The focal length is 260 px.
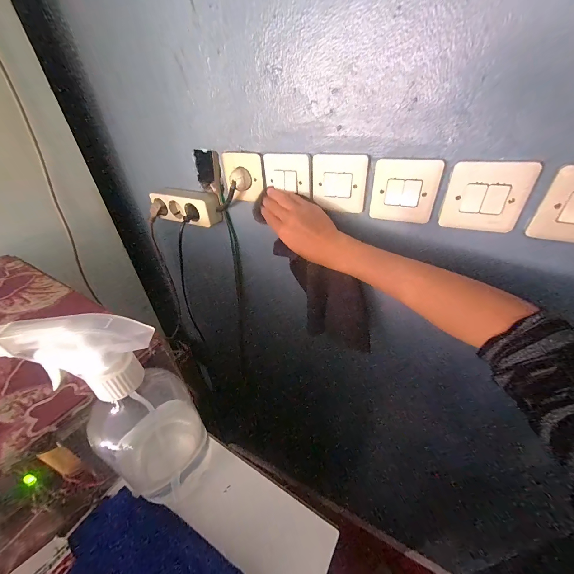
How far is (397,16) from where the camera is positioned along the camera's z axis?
0.917 ft

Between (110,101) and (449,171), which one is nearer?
(449,171)

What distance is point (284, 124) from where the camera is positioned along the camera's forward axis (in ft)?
1.27

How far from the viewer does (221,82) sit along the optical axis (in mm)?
399

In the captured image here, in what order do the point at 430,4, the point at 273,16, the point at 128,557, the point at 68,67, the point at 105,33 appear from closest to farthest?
the point at 128,557 → the point at 430,4 → the point at 273,16 → the point at 105,33 → the point at 68,67

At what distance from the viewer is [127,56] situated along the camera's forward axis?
436 mm

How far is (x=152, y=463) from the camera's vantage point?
9.60 inches

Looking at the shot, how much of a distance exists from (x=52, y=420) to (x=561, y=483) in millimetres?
428

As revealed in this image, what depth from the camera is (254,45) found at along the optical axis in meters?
0.35

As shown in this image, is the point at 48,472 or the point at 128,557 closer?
the point at 128,557

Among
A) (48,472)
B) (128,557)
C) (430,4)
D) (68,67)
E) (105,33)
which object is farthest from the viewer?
(68,67)

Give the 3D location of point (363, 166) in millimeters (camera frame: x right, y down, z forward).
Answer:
(102, -163, 359)

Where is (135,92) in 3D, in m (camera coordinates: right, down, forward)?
(-0.275, -0.349, 0.469)

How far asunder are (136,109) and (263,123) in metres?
0.27

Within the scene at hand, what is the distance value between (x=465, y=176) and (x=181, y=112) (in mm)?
454

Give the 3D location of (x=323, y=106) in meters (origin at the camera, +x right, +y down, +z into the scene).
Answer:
(0.048, -0.239, 0.351)

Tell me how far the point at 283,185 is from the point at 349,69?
16.5 cm

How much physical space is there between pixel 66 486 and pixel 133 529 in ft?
0.25

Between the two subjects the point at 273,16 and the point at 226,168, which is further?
the point at 226,168

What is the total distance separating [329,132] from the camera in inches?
14.28

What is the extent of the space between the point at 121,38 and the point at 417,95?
468 mm

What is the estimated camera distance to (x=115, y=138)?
1.794 feet

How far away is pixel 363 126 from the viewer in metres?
0.34
